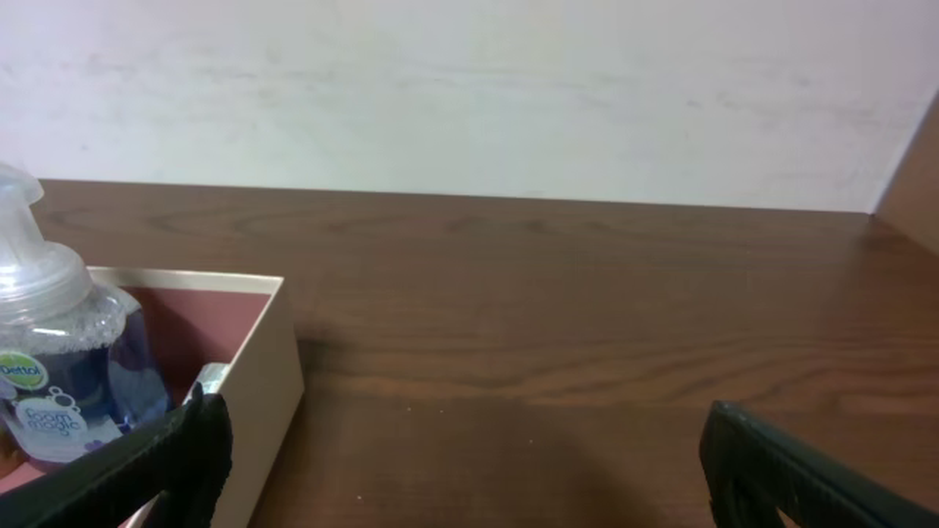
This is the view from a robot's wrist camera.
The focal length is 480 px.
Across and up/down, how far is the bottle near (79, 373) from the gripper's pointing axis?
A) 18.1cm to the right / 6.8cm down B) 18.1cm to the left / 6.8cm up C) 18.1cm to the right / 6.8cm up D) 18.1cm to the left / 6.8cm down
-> D) 18.1cm to the left / 6.8cm down
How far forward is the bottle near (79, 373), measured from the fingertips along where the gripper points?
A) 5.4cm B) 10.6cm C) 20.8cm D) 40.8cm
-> B) 10.6cm
